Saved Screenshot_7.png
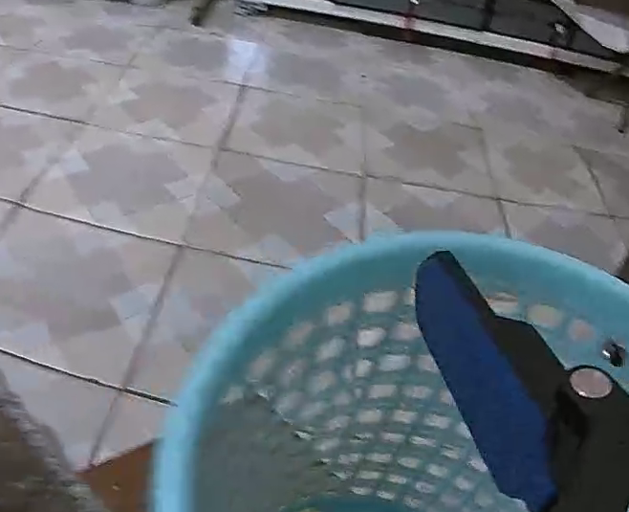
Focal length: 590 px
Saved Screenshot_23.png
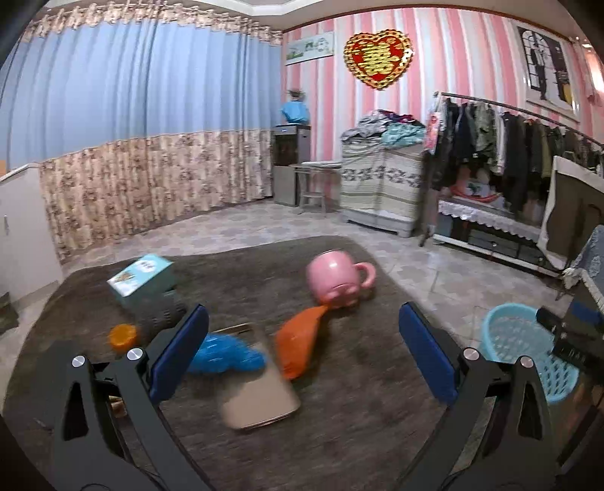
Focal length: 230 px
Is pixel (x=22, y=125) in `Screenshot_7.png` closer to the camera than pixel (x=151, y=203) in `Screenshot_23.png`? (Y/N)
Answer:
Y
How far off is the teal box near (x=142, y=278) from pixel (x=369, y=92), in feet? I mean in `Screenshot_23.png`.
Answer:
8.7
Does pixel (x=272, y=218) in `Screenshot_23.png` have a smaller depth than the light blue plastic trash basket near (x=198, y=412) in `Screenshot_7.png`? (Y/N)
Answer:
N
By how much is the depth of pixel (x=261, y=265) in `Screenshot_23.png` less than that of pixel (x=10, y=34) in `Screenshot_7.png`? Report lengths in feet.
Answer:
3.2
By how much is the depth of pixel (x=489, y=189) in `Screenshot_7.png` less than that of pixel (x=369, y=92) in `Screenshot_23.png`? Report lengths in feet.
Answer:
2.8
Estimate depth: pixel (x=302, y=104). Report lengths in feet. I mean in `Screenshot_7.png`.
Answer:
4.6
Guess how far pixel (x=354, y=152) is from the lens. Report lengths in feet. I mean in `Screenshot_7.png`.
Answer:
4.2
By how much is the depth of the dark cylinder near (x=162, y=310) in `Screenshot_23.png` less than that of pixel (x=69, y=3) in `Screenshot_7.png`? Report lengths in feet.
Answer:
4.6
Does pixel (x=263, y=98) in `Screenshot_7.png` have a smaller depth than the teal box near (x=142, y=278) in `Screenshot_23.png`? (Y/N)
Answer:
N
